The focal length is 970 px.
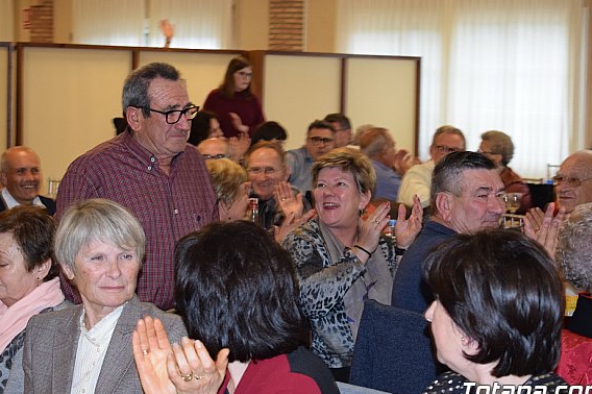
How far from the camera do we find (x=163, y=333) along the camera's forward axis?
223cm

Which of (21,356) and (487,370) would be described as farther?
(21,356)

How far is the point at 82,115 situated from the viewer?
979 centimetres

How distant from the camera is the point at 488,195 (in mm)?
3877

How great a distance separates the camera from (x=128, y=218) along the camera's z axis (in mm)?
2945

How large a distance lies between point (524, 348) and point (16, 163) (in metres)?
4.62

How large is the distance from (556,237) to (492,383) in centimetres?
190

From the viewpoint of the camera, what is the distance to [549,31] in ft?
37.3

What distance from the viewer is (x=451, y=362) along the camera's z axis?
6.73 feet

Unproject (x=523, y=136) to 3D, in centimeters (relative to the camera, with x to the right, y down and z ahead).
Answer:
(274, -73, 1173)

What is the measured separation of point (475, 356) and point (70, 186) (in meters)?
2.00

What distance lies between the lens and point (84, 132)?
9.84 metres

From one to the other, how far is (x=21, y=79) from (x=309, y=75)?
3.13 m

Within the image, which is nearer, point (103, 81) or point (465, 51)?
point (103, 81)

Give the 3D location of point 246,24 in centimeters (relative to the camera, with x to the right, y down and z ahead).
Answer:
(-71, -246, 1386)

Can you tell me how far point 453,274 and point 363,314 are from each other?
1.19 m

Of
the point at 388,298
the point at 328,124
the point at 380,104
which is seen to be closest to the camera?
the point at 388,298

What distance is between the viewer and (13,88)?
30.2 ft

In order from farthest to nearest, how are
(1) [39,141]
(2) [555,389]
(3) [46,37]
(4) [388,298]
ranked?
1. (3) [46,37]
2. (1) [39,141]
3. (4) [388,298]
4. (2) [555,389]

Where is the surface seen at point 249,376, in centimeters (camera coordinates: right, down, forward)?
(-11, 42, 225)

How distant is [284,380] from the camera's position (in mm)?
2192

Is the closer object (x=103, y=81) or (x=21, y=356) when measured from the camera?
(x=21, y=356)

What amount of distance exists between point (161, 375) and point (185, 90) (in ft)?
5.90
